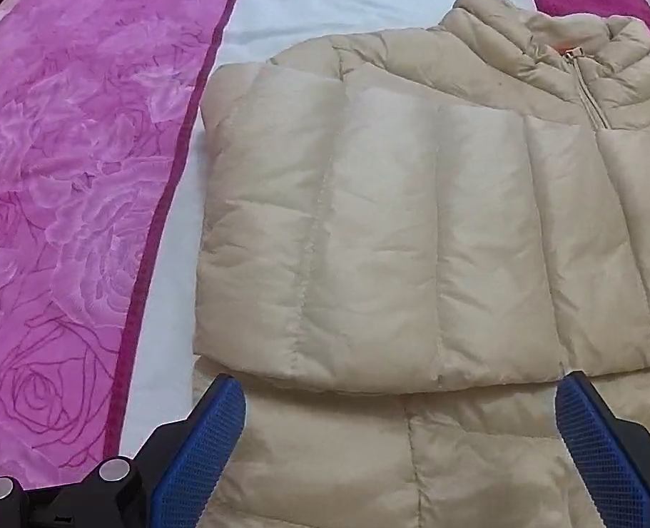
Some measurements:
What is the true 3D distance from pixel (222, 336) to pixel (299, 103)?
Approx. 115 millimeters
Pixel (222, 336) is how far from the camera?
Approx. 150 millimeters
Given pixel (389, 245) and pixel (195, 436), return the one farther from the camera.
Pixel (389, 245)
